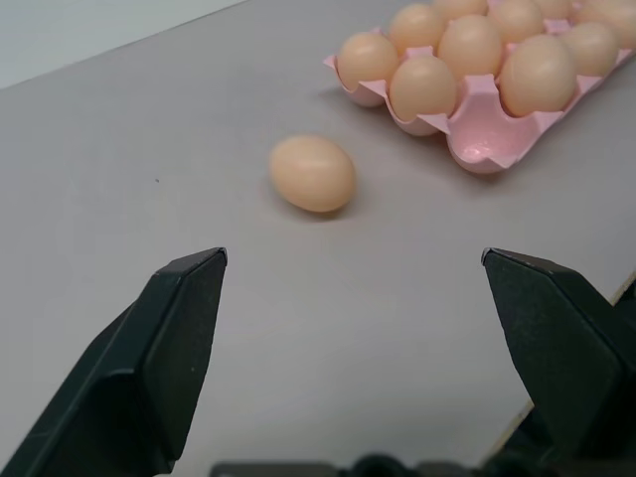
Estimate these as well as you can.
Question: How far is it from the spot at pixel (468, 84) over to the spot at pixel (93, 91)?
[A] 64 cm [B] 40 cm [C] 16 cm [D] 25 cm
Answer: [D] 25 cm

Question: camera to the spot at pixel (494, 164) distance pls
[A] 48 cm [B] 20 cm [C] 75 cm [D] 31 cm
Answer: [B] 20 cm

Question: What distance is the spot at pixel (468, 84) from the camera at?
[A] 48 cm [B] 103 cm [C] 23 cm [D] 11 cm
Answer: [C] 23 cm

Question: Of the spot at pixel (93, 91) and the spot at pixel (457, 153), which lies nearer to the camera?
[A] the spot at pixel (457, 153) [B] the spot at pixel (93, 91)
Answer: [A] the spot at pixel (457, 153)

